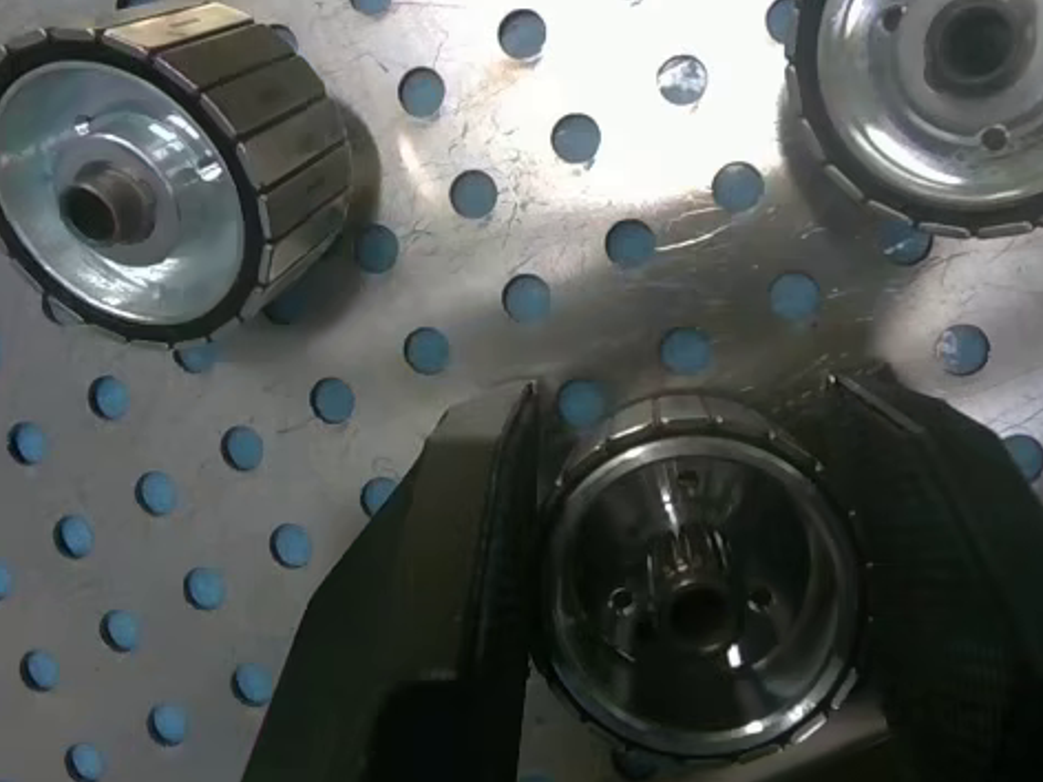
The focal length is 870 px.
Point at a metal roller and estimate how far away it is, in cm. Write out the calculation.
Location: (160, 171)
Endpoints: (129, 13), (193, 340)
Apparent size = sqrt((193 - 129)^2 + (340 - 13)^2) = 333 px
Actual size ≈ 3.9 cm
Distance from the camera = focal length * actual size / apparent size = 870 * 3.9 / 333 = 10.2 cm
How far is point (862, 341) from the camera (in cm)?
10.6
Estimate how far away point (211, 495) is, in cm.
12.4
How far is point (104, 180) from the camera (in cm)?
9.7
